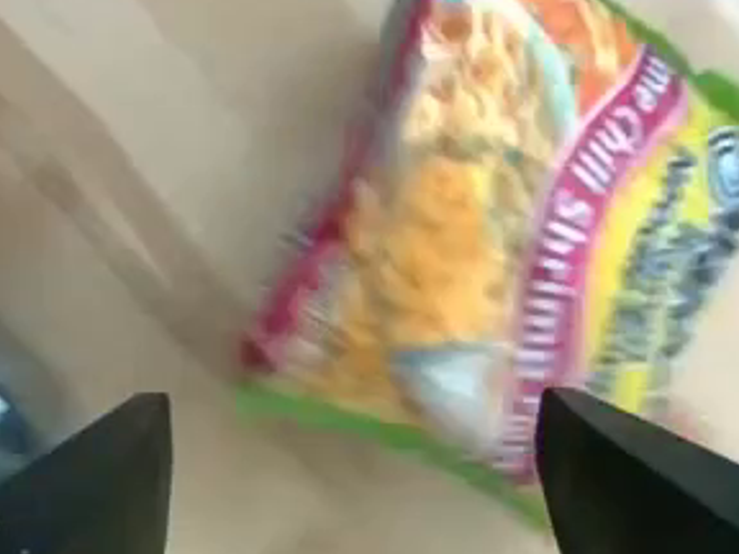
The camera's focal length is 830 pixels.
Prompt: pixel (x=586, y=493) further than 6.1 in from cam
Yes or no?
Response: no

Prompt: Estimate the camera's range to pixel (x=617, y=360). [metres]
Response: 0.197 m

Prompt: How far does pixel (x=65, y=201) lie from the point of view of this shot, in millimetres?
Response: 213 mm

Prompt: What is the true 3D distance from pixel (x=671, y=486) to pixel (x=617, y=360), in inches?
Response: 4.8 in

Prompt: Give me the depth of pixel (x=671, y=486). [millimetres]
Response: 79 mm

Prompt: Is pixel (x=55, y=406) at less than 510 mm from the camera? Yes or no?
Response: yes

